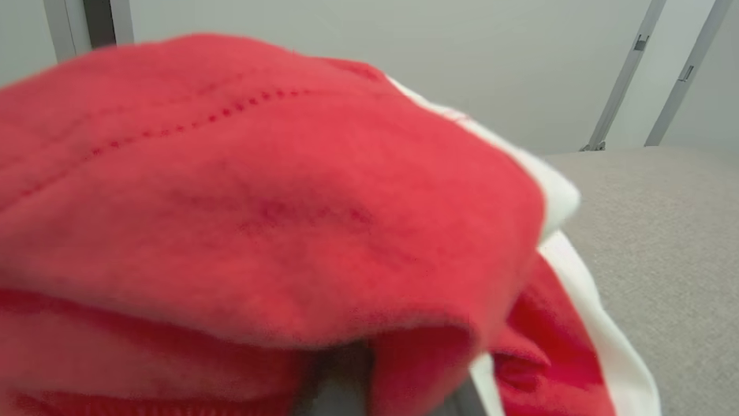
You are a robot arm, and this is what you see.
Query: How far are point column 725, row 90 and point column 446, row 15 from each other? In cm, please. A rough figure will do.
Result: roughly 58 cm
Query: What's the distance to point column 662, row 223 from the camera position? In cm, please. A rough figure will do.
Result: roughly 32 cm
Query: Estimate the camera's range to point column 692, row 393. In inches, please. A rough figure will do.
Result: roughly 7 in
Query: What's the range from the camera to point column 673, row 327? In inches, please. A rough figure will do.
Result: roughly 8 in
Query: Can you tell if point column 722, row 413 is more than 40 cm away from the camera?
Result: nope
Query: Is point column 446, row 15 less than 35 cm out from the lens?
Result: nope
